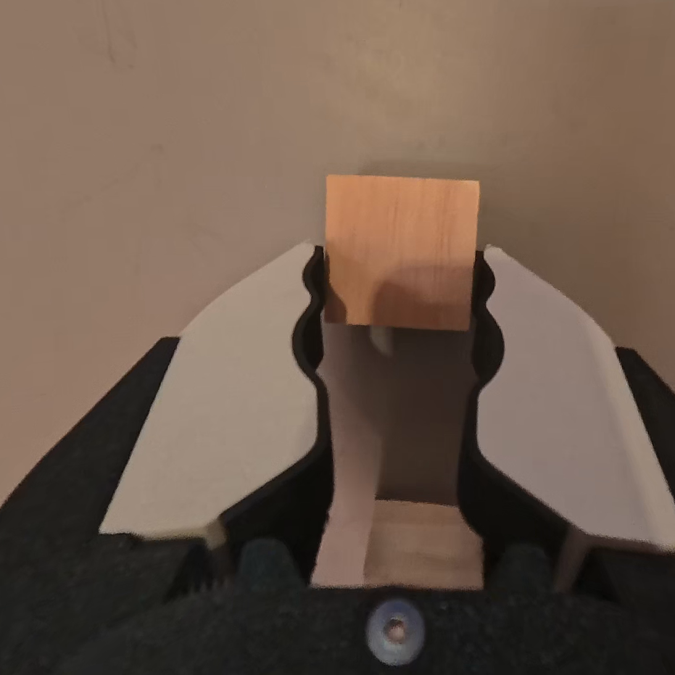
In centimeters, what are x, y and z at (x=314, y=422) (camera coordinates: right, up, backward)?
(-0.3, -1.3, -7.8)

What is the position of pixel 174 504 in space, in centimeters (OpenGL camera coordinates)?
(-2.0, -2.1, -7.0)

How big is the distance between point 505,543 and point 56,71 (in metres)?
0.189

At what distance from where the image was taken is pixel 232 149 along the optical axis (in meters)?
0.164

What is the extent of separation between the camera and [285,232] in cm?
16.9

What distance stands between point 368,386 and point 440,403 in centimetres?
2.6

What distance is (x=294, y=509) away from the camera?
7.4cm

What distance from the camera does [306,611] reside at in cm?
5.4

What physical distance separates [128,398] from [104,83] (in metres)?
0.129

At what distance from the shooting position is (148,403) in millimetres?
84

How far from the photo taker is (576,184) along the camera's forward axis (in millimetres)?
147

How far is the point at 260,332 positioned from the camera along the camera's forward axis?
3.80 inches

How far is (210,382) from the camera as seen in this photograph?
0.087 metres

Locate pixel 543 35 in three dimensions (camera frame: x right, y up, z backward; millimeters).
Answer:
(63, 93, -137)

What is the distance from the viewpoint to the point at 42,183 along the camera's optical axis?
0.178 m
